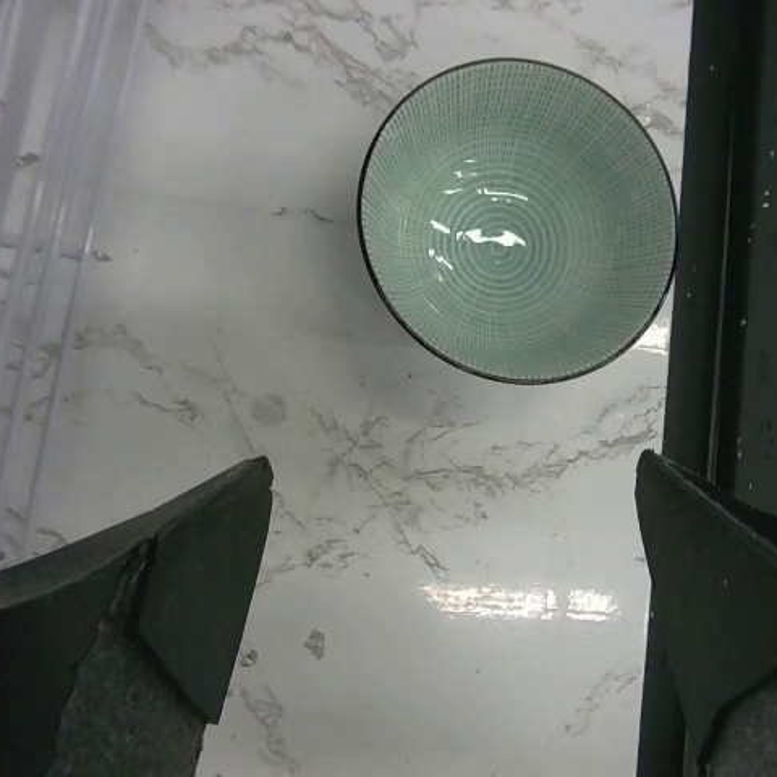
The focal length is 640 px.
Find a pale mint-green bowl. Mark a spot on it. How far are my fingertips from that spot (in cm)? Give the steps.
Where the fingertips would meet: pixel (452, 470), depth: about 14.9 cm
Pale mint-green bowl: pixel (517, 203), depth: about 25.6 cm
Ahead = object depth - fingertip depth = 25.6 - 14.9 = 10.7 cm
Right of the fingertips: about 2.5 cm
Down from the fingertips: about -9.4 cm
Straight-line distance = sqrt(ahead^2 + right^2 + down^2) = sqrt(10.7^2 + 2.5^2 + (-9.4)^2) = 14.5 cm
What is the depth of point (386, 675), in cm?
25.1
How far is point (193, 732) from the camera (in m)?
0.105
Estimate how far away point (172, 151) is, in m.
0.249
